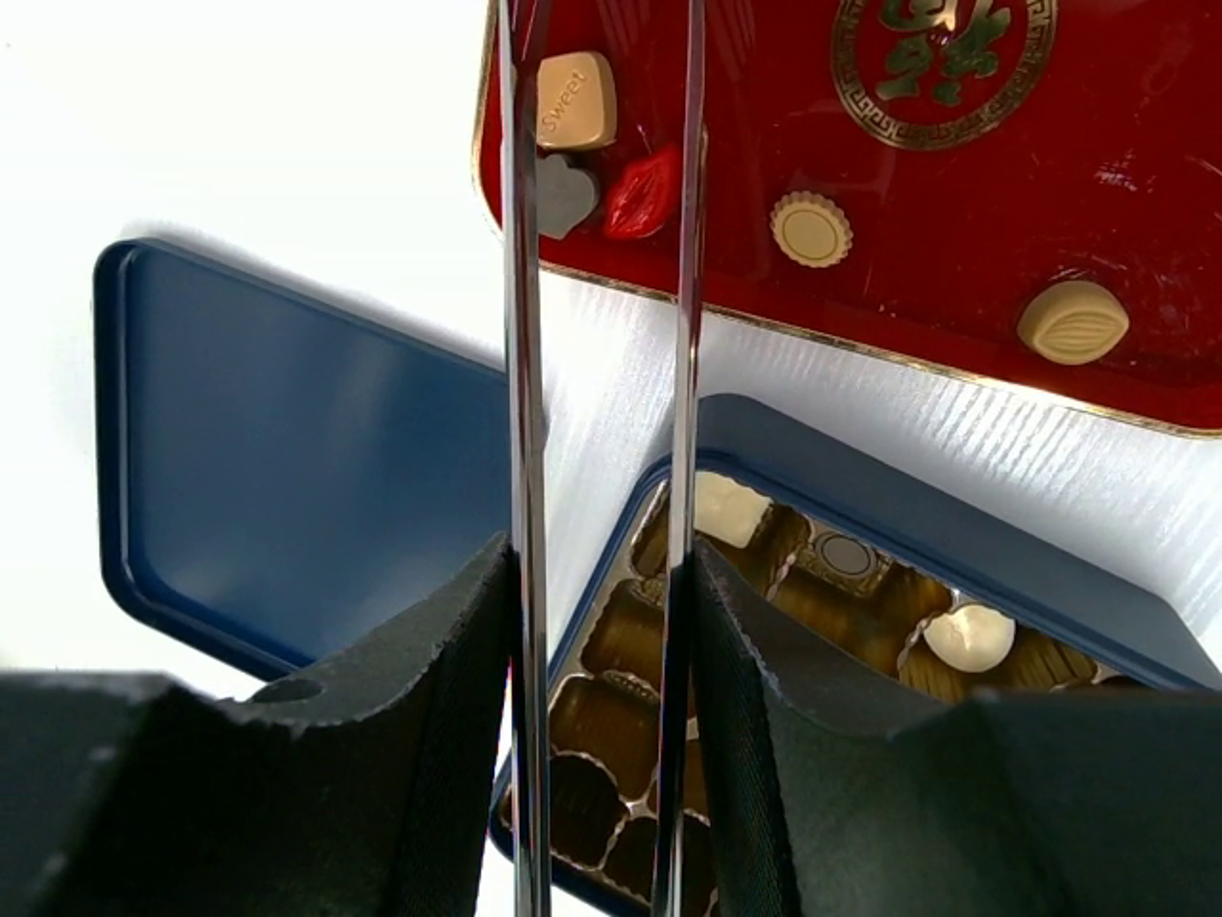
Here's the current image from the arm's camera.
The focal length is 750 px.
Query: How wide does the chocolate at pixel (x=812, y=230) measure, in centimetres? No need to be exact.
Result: 2 centimetres
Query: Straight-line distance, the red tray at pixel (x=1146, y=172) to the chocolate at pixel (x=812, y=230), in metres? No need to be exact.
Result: 0.09 metres
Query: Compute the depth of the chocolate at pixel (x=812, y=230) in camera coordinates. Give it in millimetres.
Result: 205 millimetres
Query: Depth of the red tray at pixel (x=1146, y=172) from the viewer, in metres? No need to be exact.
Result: 0.19 metres
